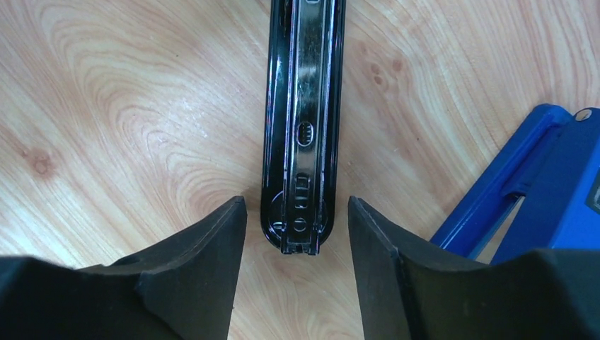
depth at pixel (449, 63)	15 centimetres
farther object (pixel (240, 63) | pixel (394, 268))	pixel (240, 63)
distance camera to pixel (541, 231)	12 centimetres
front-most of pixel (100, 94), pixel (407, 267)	pixel (407, 267)
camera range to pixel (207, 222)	11 centimetres
